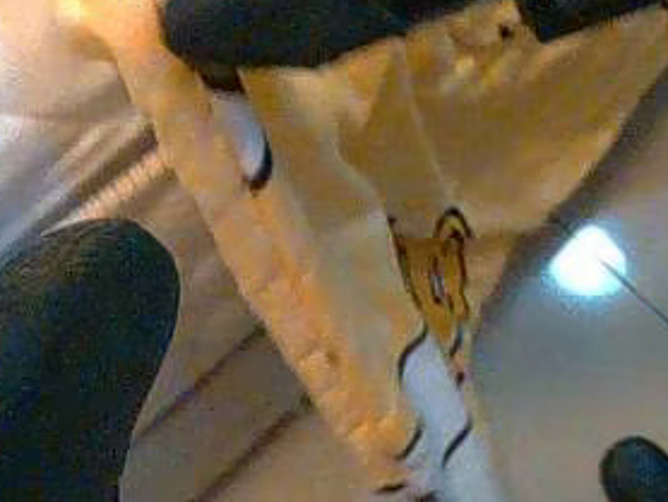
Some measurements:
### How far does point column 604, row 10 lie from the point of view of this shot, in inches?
approximately 7.4 inches

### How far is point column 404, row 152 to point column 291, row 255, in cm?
approximately 15.6 centimetres

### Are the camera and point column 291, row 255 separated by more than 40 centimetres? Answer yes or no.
no

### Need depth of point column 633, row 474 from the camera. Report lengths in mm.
approximately 776 millimetres

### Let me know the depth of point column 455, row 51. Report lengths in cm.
approximately 43.9 centimetres

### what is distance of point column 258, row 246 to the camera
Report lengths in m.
approximately 0.285 metres

